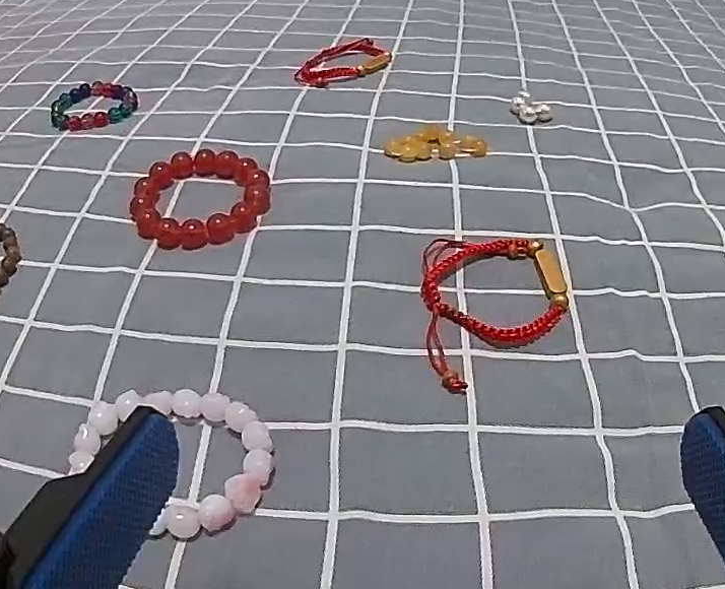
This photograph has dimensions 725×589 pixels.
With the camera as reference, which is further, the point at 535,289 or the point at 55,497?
the point at 535,289

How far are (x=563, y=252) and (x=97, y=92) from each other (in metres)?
0.34

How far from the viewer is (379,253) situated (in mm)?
292

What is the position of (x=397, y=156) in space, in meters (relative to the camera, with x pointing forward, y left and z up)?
(0.352, -0.020, 0.078)

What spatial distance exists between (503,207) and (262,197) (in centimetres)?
12.3

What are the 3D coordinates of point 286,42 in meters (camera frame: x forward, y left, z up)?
(0.479, 0.065, 0.203)

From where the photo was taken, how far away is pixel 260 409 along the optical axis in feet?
0.76

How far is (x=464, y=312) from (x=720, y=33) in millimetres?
539

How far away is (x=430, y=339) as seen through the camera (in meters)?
0.26

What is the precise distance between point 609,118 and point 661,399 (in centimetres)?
23.2

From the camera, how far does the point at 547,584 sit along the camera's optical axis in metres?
0.18

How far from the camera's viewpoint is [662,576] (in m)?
0.18

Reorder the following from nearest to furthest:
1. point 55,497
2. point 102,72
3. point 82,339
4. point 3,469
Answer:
1. point 55,497
2. point 3,469
3. point 82,339
4. point 102,72

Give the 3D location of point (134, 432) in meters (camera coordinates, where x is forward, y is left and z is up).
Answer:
(0.102, 0.040, -0.024)

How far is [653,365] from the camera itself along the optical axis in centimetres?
24.6

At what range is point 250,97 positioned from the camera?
402 millimetres

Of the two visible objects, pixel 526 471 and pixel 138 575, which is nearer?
pixel 138 575

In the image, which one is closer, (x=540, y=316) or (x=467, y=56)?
(x=540, y=316)

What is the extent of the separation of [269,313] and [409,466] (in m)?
0.09

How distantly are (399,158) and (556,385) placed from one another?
16.7cm

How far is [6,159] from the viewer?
34.8 cm

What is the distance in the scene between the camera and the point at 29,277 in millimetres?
284

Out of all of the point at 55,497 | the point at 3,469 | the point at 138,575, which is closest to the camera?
the point at 55,497
